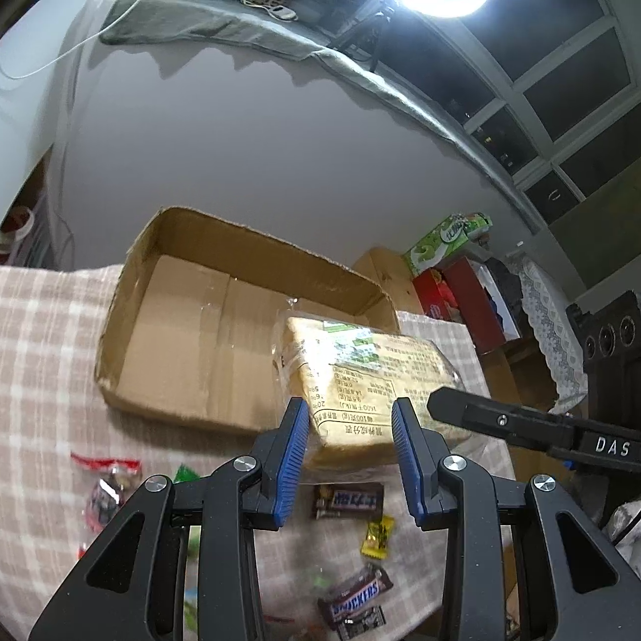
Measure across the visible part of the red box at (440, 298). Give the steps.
Actual size ≈ 11.0 cm
Edges: (421, 306), (453, 294)
Size in the image = √((453 - 421)² + (306 - 294)²) = 34 px
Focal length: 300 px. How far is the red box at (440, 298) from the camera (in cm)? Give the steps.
Distance = focal length · actual size / size in the image = 300 · 11.0 / 34 = 97.1 cm
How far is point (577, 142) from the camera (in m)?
1.356
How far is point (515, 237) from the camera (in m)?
1.085
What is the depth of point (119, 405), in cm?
15.2
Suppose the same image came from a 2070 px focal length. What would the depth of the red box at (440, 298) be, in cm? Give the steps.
Distance = focal length · actual size / size in the image = 2070 · 11.0 / 34 = 669.7 cm
